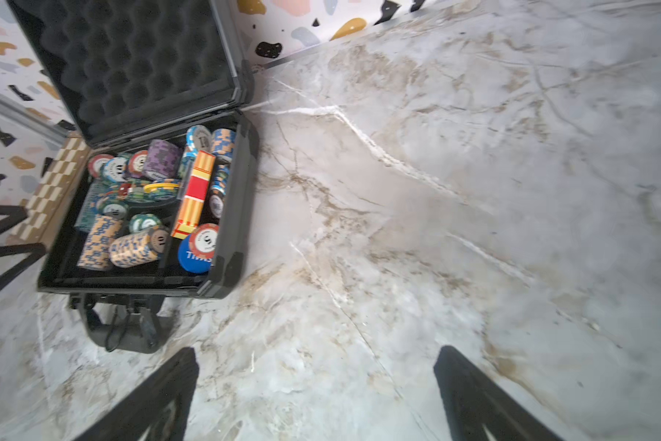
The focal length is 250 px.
Operator: Which way to the red chip located at (203,237) from the tool tip, left or right?
Robot: Left
Operator: Question for the scene: gripper goes 9.5 centimetres ahead in its facing direction — is the red chip located at (203,237) still beyond it? True or false?
Robot: True
